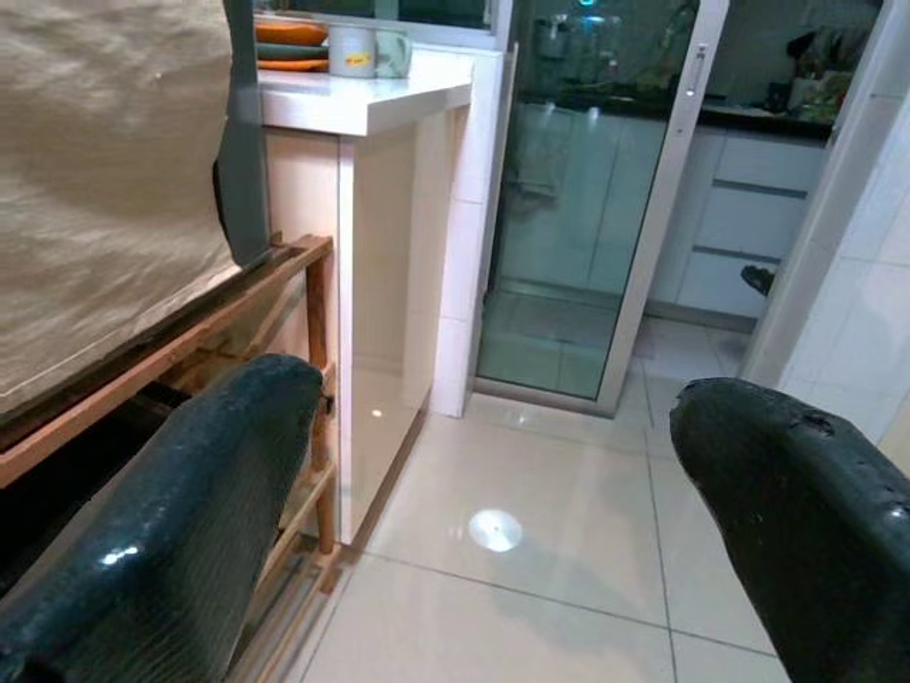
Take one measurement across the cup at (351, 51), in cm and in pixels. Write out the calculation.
Real span ≈ 7.6 cm
Opposite edges: (329, 51), (376, 51)
Apparent span = 376 − 329 = 47 px
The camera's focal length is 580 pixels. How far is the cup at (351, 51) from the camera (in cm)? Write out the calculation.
Depth = focal length × real span / apparent span = 580 × 7.6 / 47 = 93.8 cm
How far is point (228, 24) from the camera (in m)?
0.434
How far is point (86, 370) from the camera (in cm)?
39.5
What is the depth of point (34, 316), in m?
0.347
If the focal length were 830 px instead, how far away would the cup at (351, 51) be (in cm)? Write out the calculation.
Depth = focal length × real span / apparent span = 830 × 7.6 / 47 = 134.2 cm
